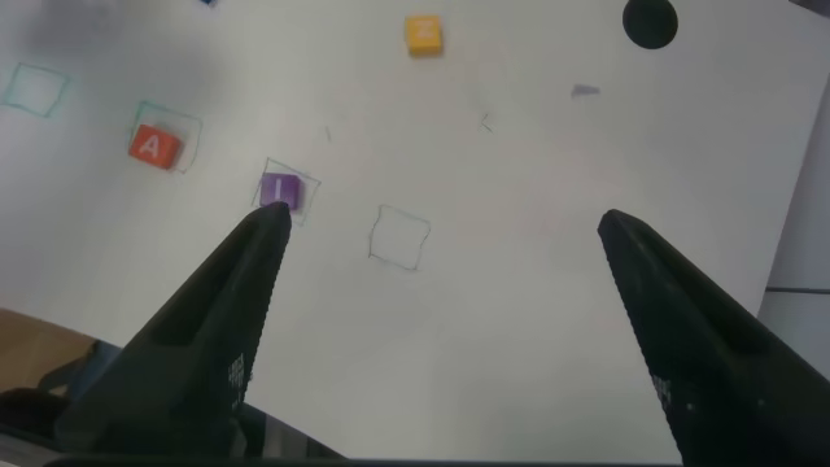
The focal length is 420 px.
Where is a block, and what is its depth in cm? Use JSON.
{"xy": [424, 40], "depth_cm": 38.5}
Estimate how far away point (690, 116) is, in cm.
42.2
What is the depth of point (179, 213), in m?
0.373
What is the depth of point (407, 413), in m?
0.382
